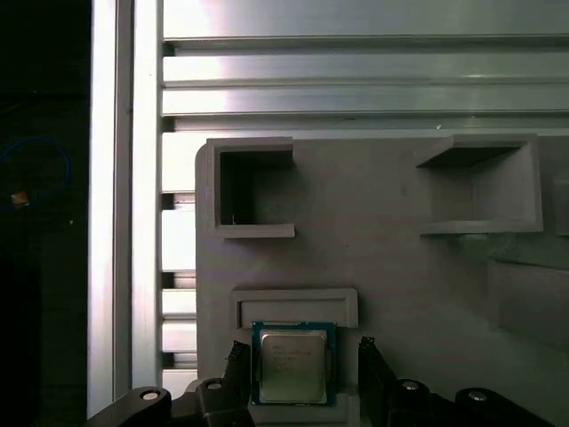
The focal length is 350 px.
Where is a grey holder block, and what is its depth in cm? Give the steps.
Location: (483, 177)
Edges: (429, 185), (538, 182)
Size in pixels = sqrt((538 - 429)^2 + (185 - 182)^2) = 109 px
Physical size: about 4.7 cm
Distance = focal length * physical size / size in pixels = 350 * 4.7 / 109 = 15.1 cm
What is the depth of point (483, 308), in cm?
16.9
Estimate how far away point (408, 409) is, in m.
0.10
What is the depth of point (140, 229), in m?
0.18
